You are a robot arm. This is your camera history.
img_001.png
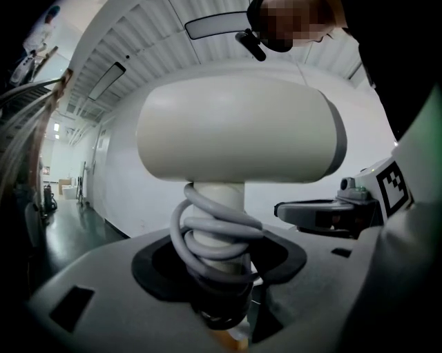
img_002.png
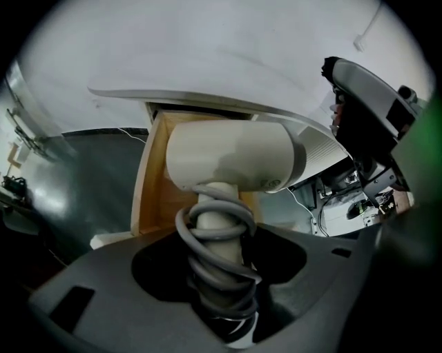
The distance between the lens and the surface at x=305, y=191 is 42.4 in.
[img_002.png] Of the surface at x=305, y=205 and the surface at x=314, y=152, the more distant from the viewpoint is the surface at x=305, y=205.
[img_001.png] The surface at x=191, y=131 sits 2.7 in from the camera.
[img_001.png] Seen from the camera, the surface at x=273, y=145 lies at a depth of 2.8 in.
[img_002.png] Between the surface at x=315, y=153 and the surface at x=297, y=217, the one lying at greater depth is the surface at x=297, y=217.
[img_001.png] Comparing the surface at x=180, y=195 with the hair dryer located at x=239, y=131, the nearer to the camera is the hair dryer located at x=239, y=131.
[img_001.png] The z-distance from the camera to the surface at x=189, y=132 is 2.7 in.
